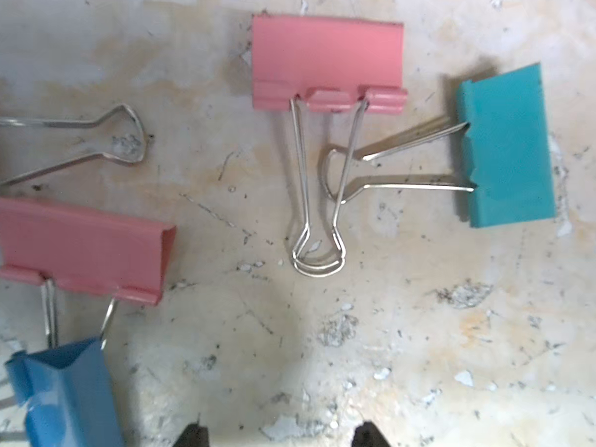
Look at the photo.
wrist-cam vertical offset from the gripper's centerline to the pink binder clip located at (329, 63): up: 0.09 meters
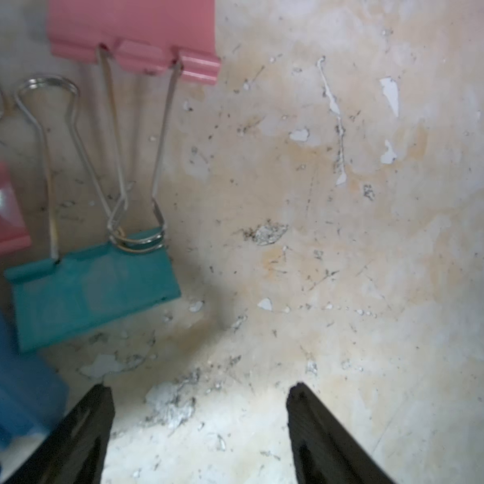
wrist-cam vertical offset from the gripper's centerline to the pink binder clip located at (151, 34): up: 0.10 meters
